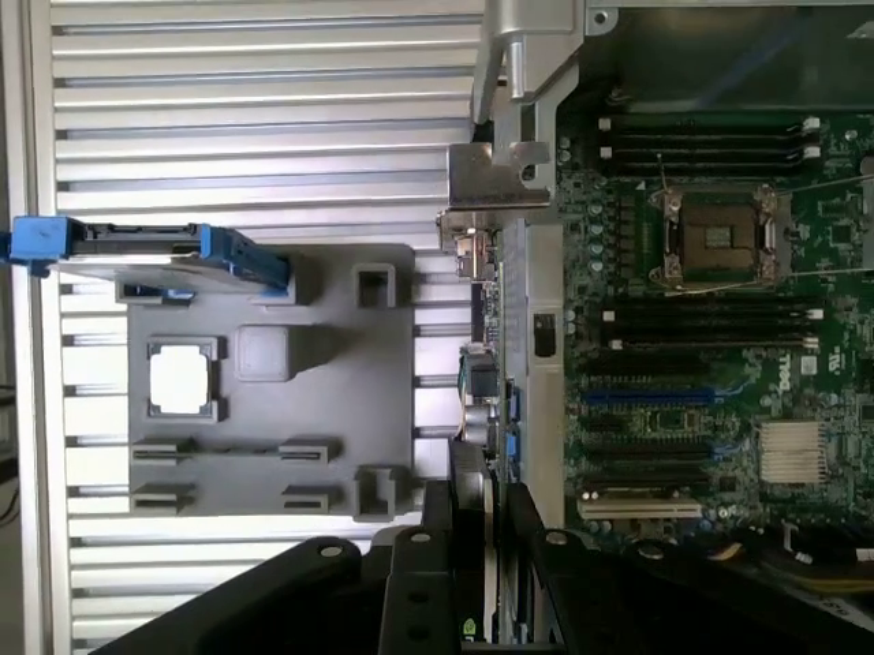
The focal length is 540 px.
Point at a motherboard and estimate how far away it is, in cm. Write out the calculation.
Pixel: (720, 228)
Edge pixels: (714, 115), (714, 532)
Size in the image = 532 - 115 = 417 px
Physical size ≈ 30.4 cm
Depth = focal length × physical size / size in the image = 540 × 30.4 / 417 = 39.4 cm
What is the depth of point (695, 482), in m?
0.390
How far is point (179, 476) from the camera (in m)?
0.408
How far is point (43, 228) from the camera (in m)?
0.253
